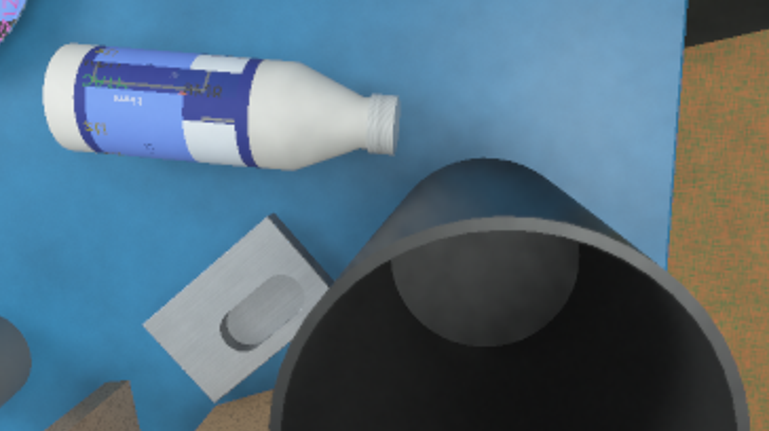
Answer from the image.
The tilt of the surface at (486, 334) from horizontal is 3 deg.
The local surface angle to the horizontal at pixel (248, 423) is 90 deg.
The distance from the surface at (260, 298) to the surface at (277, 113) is 4.9 inches.
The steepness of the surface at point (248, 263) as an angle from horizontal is 0 deg.
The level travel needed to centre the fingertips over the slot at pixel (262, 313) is 4.8 inches.
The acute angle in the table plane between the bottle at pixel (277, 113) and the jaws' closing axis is 5 deg.
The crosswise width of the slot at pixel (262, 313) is 1.0 inches.
